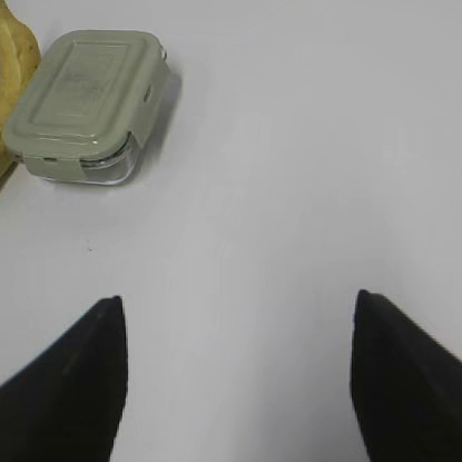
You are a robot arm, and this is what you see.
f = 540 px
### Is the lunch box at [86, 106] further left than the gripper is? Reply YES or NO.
YES

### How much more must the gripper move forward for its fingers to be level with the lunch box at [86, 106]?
0.318 metres

